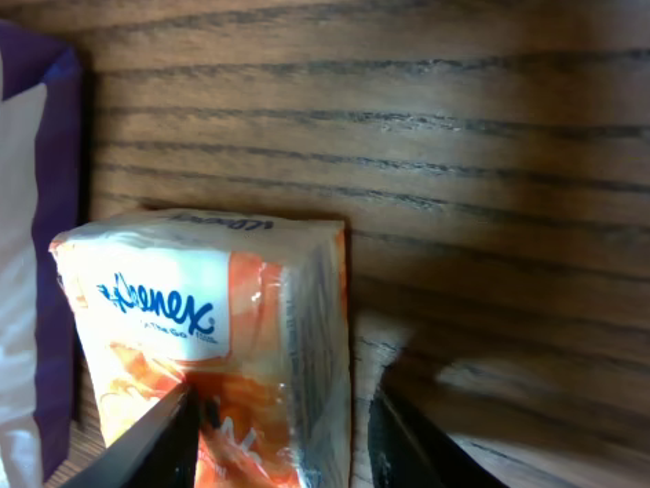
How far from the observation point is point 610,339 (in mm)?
79

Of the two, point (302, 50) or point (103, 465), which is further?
point (302, 50)

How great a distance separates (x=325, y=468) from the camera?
0.297 ft

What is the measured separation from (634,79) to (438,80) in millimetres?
26

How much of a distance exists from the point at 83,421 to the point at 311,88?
4.99 inches

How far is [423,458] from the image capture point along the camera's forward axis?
0.064 m

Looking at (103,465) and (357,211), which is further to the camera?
(357,211)

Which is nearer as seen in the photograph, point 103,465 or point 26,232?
point 103,465

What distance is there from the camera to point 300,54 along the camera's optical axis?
8.0 centimetres

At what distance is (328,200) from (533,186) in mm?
35

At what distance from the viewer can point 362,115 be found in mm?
80

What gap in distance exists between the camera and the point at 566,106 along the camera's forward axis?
7.0cm

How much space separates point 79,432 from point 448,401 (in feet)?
0.393

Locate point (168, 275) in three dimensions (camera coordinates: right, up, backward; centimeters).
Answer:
(-2.7, -0.5, -7.4)

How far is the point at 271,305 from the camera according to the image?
7.0cm

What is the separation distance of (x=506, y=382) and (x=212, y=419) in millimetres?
56

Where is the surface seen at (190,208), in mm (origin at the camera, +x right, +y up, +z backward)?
(-30, 8, -98)

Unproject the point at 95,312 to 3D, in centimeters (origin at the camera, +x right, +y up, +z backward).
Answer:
(-4.7, -1.4, -8.7)

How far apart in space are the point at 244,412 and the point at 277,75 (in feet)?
0.205

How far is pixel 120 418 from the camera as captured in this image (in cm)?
9.6

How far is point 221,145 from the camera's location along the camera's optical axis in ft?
0.297
